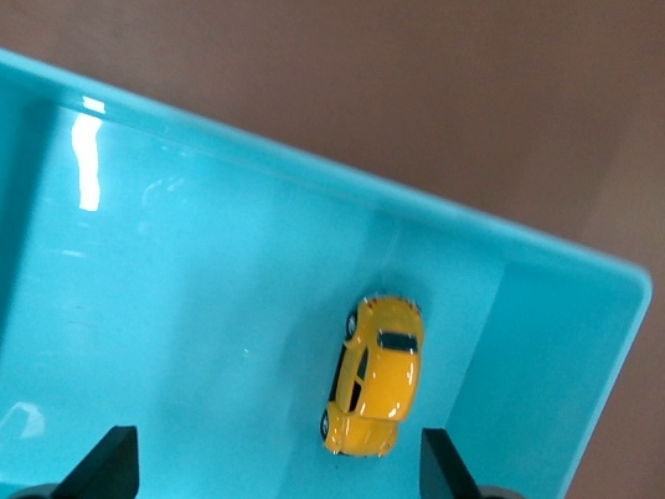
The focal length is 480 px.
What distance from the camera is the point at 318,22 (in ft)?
0.87

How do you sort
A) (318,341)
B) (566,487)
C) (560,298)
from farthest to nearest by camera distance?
(318,341), (560,298), (566,487)

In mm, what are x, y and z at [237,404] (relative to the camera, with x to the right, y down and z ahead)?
(-60, 97, 297)

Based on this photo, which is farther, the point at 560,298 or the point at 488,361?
the point at 488,361

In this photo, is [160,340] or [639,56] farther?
[639,56]

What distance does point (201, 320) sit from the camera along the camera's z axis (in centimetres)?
28.1

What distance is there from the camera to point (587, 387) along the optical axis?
0.797 feet

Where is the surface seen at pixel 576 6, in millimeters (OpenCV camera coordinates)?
(150, -150, 303)

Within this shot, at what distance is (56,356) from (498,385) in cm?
26.4

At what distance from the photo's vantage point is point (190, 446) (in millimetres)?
295

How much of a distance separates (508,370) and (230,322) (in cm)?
17.2

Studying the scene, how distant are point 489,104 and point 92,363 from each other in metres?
0.28

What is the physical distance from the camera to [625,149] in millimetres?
332

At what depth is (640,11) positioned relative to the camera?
1.032 ft

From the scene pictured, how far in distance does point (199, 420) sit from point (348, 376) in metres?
0.10

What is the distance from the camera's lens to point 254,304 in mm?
287

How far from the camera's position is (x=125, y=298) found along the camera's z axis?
0.27 metres

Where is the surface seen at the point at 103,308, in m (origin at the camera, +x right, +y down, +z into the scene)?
(-0.130, 0.033, 0.266)

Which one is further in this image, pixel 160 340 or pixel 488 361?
pixel 488 361

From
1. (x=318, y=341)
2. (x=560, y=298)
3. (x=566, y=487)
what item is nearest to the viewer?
(x=566, y=487)

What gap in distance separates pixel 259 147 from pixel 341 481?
248 millimetres

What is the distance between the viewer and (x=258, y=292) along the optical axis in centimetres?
28.6

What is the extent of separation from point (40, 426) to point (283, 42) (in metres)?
0.26
